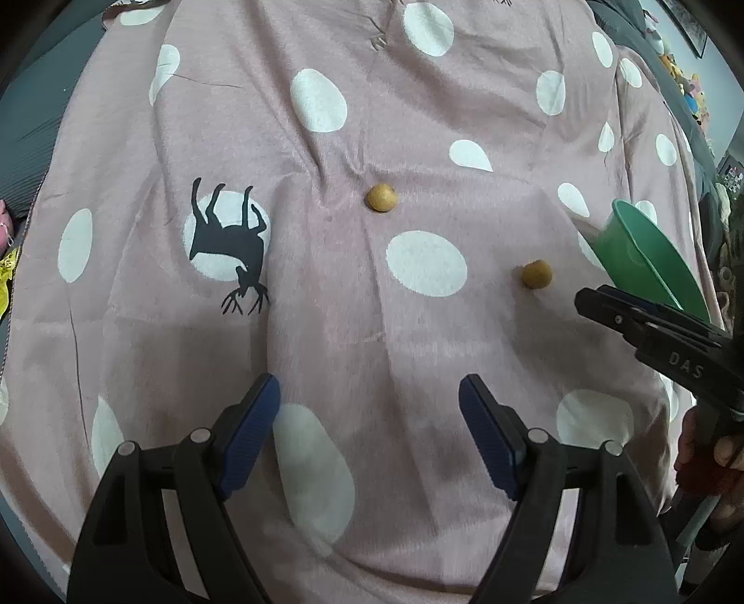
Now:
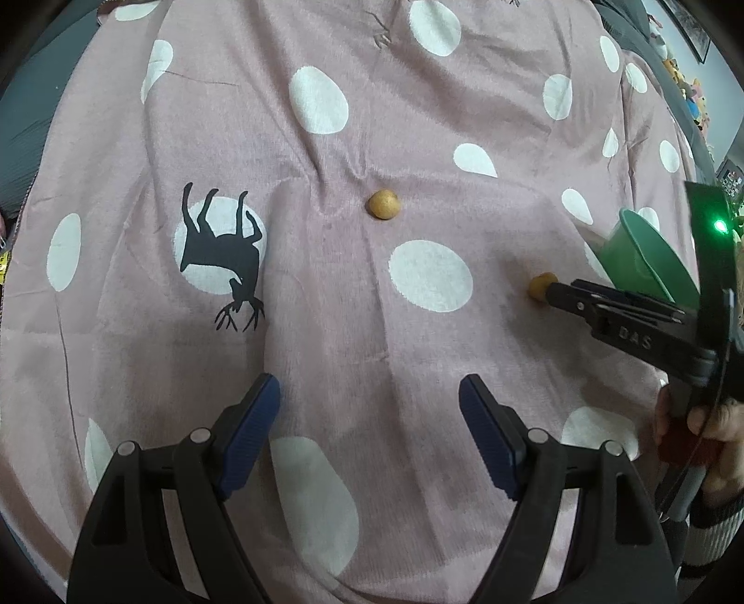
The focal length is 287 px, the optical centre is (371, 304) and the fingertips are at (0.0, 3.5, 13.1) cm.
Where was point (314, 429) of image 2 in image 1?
[312, 403]
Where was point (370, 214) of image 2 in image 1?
[369, 207]
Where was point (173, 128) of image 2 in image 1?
[182, 126]
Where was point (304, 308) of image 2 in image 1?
[305, 293]
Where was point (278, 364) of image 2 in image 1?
[280, 344]
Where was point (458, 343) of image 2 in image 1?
[453, 326]
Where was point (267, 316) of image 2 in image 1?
[270, 300]
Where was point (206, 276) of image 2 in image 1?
[214, 264]
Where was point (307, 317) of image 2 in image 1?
[308, 301]
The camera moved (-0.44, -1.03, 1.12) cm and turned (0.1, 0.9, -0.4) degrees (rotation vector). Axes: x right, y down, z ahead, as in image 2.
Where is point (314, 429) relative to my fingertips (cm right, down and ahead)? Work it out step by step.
Same point in image 1: (312, 403)
Lens distortion: too large to triangulate
Estimated depth ≈ 12.4 cm
Right of the camera ≈ -2.7 cm
Down from the camera ≈ 5.9 cm
From the fingertips = (right, down, depth) - fingertips = (-2.7, 5.9, 12.4) - (0.0, 3.5, 13.1) = (-2.7, 2.4, -0.7) cm
Between the fingers? no
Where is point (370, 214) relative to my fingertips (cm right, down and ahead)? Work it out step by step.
Same point in image 1: (369, 207)
Lens distortion: small
With the camera's turn undone = (369, 207) rotated by (-0.1, -0.9, 0.4) degrees = (365, 208)
Disparity in y = 208 - 214 = -6 px, too small to triangulate
Estimated depth ≈ 24.4 cm
Right of the camera ≈ -0.1 cm
Down from the camera ≈ -8.0 cm
From the fingertips = (right, down, depth) - fingertips = (-0.1, -8.0, 24.4) - (0.0, 3.5, 13.1) = (-0.1, -11.5, 11.3) cm
Between the fingers? no
